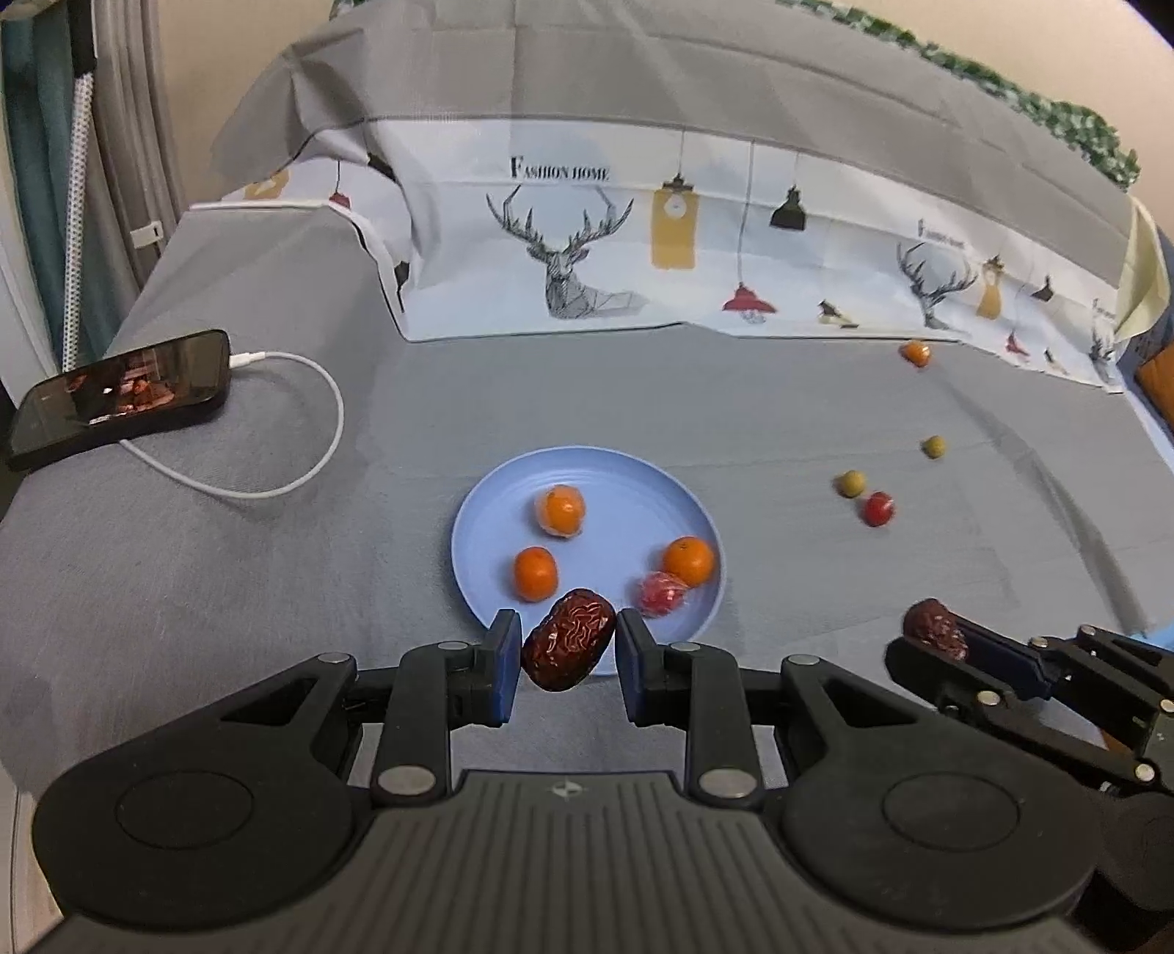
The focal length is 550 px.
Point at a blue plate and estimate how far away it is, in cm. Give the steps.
Position in the image: (624, 478)
Edges: (451, 527), (723, 554)
Size in pixels = √((723 - 451)² + (554 - 527)²) = 273 px
Real size ≈ 20.0 cm
Distance = focal length × real size / size in pixels = 550 × 20.0 / 273 = 40.3 cm
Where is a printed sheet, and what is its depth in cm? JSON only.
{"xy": [562, 171], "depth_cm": 59.8}
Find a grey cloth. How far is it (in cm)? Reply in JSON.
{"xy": [221, 588], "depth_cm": 22.8}
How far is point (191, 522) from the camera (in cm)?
22.5
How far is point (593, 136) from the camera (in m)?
0.57
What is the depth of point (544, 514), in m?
0.40
